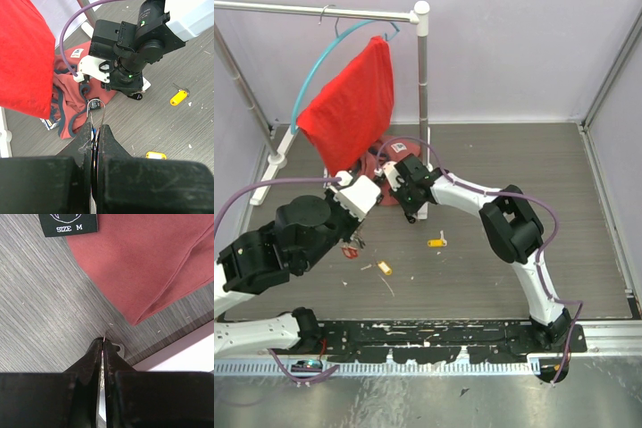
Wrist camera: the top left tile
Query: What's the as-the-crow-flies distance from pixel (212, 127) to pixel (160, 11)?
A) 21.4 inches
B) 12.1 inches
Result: B
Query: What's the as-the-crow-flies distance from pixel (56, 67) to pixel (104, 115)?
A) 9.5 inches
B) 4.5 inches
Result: A
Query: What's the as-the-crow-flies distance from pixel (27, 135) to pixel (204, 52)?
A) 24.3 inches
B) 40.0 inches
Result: A
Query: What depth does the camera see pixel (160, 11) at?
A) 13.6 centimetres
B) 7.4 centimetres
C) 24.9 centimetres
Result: C
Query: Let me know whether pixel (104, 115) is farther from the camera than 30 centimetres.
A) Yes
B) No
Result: A
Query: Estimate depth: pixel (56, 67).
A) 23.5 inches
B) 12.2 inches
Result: A
